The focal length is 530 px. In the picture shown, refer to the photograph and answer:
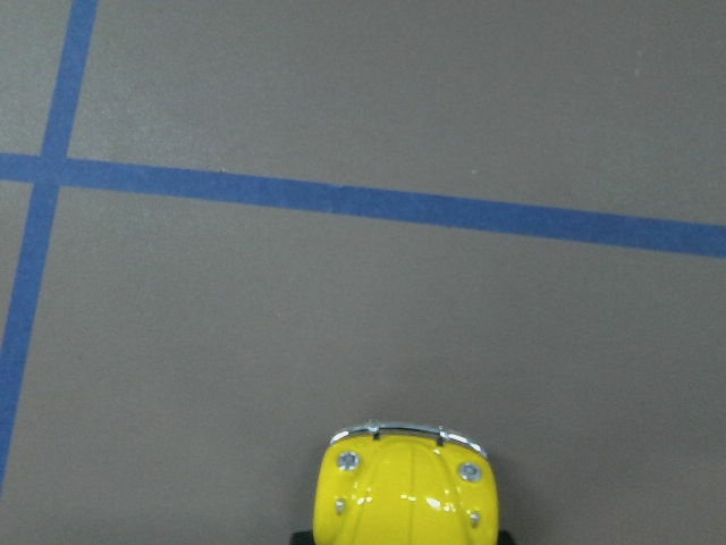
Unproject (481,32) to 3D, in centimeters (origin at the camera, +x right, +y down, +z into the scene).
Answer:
(3.9, -8.0, 17.3)

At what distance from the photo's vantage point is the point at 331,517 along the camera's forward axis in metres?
0.131

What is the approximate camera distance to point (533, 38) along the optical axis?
6.74 inches

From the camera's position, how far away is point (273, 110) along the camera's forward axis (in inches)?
6.93

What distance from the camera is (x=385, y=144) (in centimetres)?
17.1

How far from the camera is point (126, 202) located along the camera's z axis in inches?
6.95

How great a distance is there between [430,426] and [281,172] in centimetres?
9.3

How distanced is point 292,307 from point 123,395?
6.1 cm

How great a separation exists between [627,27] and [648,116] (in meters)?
0.030

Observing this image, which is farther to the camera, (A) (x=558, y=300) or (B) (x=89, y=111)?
(B) (x=89, y=111)

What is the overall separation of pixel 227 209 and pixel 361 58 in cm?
6.7

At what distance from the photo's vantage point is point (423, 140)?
170mm

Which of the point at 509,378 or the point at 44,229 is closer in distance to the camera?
the point at 509,378

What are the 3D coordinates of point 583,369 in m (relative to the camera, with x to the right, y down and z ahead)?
(0.065, 0.028, 0.156)

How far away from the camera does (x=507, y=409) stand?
0.156 m

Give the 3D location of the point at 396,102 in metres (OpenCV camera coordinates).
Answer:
(0.011, -0.056, 0.172)

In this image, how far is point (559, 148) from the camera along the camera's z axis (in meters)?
0.166

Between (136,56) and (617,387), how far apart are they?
0.627ft

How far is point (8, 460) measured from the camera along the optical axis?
6.62 inches

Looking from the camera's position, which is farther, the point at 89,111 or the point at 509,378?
the point at 89,111

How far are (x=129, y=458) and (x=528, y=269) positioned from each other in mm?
137
